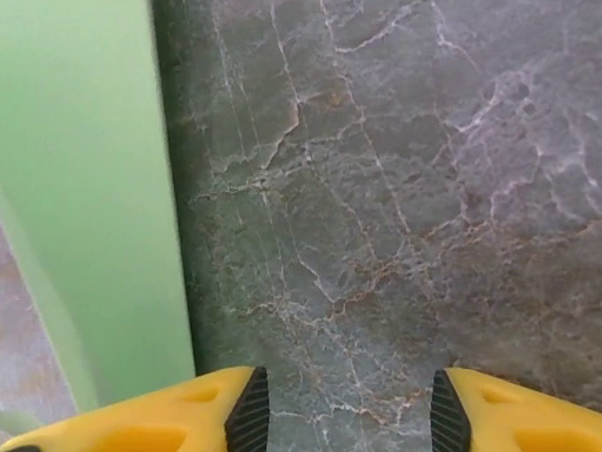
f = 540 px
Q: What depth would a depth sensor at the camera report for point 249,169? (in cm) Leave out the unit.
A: 12.7
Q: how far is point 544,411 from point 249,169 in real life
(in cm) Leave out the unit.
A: 8.1
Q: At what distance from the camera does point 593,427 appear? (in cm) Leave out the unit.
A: 6.8
